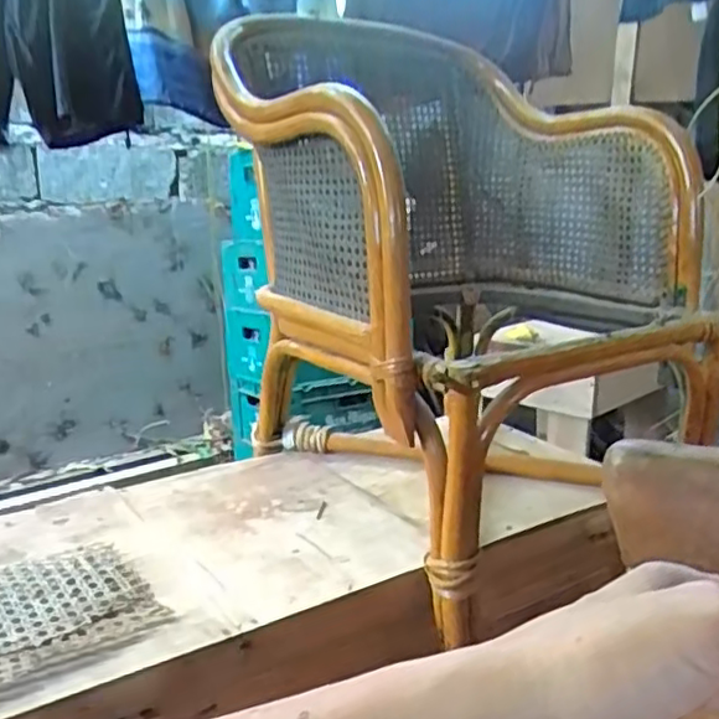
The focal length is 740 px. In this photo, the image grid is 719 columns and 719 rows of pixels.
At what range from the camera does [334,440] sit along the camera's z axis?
111.6 cm

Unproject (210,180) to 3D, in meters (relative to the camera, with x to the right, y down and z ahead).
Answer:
(-0.433, -0.519, 2.165)

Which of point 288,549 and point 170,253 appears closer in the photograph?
point 288,549

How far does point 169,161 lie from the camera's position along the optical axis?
7.168 feet

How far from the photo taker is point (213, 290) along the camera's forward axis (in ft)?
7.445

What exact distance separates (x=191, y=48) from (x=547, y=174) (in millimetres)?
631

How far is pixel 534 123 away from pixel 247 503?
750 mm

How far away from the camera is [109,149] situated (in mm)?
2035

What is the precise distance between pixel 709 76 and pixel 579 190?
0.765 feet

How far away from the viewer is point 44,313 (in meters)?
1.959

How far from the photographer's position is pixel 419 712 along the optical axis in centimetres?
22.5

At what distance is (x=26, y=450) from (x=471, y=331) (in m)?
1.361

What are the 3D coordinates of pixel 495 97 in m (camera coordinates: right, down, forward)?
(0.219, -0.422, 1.209)

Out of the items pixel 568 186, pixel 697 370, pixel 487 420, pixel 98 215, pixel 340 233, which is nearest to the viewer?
pixel 487 420

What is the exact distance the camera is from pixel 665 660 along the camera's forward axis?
21.4 centimetres

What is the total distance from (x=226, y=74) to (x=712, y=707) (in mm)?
965

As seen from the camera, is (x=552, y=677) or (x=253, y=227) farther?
(x=253, y=227)

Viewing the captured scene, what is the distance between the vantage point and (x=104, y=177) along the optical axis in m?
2.158

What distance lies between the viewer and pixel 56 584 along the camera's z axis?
74.0 centimetres

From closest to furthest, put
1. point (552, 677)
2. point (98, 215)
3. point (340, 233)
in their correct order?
point (552, 677) < point (340, 233) < point (98, 215)

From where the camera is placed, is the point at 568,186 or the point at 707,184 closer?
the point at 707,184

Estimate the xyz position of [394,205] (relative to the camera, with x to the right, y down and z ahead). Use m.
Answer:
(0.035, -0.152, 0.735)

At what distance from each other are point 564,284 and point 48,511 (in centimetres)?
82.3
